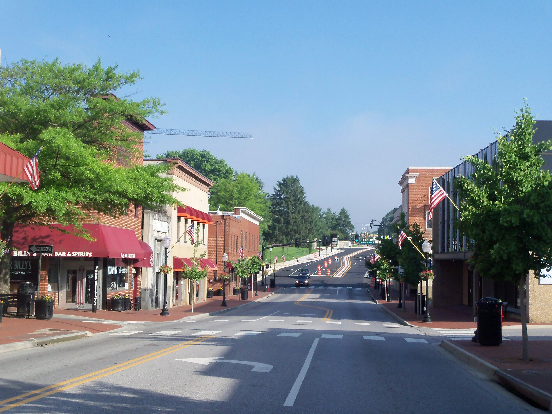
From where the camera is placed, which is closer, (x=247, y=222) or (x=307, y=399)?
(x=307, y=399)

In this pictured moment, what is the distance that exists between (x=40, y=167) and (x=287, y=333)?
10.6 m

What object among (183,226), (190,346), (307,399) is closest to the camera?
(307,399)

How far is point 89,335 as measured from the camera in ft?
59.1

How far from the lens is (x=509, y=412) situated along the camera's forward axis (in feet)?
26.3

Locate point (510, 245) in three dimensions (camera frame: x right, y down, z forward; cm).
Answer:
(523, 87, 1199)

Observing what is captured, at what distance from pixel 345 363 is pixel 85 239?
1652 centimetres

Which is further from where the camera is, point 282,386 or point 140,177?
point 140,177

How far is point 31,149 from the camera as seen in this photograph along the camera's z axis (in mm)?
18984

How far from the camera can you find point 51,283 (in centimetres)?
2644

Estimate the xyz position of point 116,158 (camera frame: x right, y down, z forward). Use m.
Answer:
(-6.89, -2.08, 23.14)

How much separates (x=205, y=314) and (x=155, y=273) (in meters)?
4.88

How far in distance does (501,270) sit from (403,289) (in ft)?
91.8

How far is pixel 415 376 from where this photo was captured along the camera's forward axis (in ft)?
35.6

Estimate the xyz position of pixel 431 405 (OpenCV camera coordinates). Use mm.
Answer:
(2392, 3058, 8273)

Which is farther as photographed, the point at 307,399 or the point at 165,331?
the point at 165,331

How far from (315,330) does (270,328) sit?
1.84m

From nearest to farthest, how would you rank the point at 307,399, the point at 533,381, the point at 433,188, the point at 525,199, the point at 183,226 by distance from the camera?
the point at 307,399 → the point at 533,381 → the point at 525,199 → the point at 433,188 → the point at 183,226

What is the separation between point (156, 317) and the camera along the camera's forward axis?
2702cm

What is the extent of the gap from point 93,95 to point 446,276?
31.0 metres

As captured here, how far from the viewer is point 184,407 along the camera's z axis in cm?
745

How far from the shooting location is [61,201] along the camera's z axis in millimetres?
18891

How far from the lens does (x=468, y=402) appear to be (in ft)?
28.4
